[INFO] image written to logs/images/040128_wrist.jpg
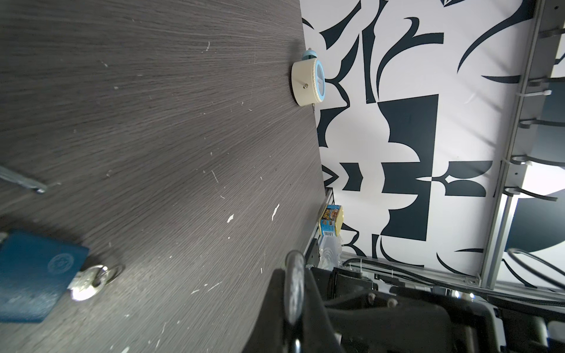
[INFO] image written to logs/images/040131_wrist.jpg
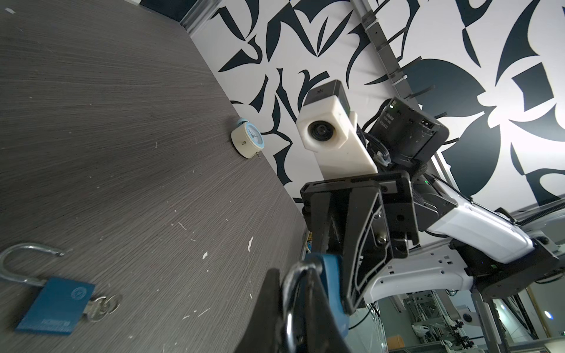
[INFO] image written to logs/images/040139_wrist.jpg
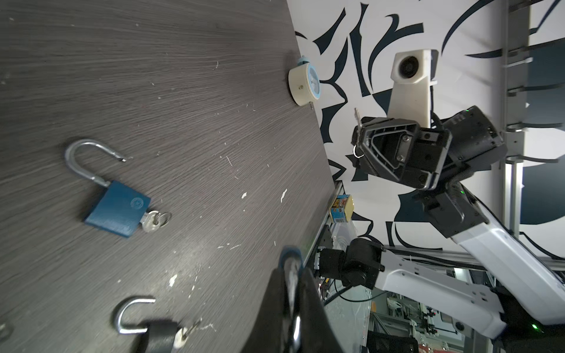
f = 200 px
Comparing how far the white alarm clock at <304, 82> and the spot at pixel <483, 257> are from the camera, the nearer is the spot at pixel <483, 257>.
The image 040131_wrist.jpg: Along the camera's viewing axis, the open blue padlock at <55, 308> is 6.6 in out.
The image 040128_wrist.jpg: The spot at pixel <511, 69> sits 16.0 in from the camera.
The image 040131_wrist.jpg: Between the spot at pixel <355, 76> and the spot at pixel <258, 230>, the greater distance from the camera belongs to the spot at pixel <355, 76>.
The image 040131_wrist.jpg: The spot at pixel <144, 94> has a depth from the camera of 14.1 in.
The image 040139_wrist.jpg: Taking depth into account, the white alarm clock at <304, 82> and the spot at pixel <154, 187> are 14.1 in apart.
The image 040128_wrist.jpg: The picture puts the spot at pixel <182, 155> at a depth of 7.6 in.
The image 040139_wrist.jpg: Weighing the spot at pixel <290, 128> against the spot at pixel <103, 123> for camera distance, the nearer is the spot at pixel <103, 123>.
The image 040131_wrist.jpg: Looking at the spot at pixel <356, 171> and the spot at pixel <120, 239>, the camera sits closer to the spot at pixel <356, 171>.
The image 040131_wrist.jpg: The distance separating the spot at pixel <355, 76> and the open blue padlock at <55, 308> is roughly 26.9 in.
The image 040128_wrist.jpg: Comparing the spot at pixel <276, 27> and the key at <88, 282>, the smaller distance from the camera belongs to the key at <88, 282>.
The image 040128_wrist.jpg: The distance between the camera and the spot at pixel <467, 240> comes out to 22.9 in.
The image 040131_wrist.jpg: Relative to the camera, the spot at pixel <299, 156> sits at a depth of 27.4 in.
